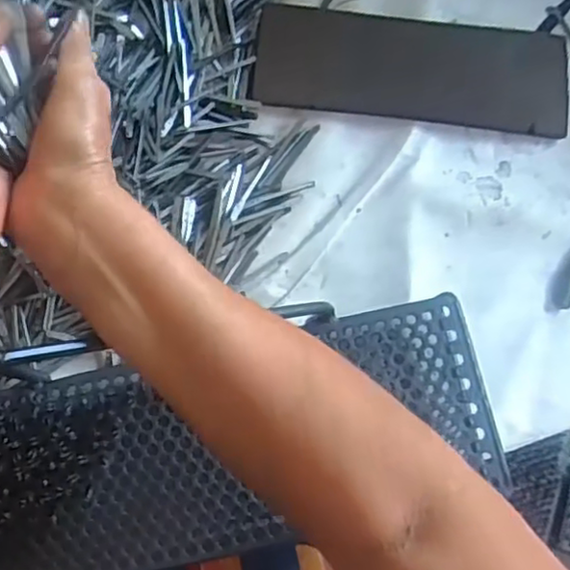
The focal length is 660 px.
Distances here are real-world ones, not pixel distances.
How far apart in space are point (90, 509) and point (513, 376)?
357mm

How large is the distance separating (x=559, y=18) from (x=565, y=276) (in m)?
0.222

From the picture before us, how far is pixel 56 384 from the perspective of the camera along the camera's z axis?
17.19 inches

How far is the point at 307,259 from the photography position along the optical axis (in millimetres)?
559

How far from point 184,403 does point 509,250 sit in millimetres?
368

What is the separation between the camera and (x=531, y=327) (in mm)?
588

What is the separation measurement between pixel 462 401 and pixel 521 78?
0.278 m

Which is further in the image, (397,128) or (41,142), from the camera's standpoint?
(397,128)

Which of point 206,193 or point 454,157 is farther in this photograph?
point 454,157

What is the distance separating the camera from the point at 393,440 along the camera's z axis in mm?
303

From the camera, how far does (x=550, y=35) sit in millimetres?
634

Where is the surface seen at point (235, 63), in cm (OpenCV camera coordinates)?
(-4.7, -18.3, 57.3)

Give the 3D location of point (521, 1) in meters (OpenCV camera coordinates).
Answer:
(0.189, -0.235, 0.637)

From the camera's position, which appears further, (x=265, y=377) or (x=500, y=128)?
(x=500, y=128)

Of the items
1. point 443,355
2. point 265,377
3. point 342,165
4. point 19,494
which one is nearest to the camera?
point 265,377

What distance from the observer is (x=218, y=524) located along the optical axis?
0.436 meters

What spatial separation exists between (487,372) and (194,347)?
34.5cm

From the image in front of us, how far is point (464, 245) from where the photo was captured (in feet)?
1.918

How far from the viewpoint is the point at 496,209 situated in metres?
0.596

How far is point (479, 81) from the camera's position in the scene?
606 mm

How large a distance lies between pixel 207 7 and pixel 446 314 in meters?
0.318

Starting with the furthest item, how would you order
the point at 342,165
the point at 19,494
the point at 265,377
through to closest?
the point at 342,165 → the point at 19,494 → the point at 265,377

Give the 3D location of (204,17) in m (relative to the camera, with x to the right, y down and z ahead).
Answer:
(-0.072, -0.221, 0.570)
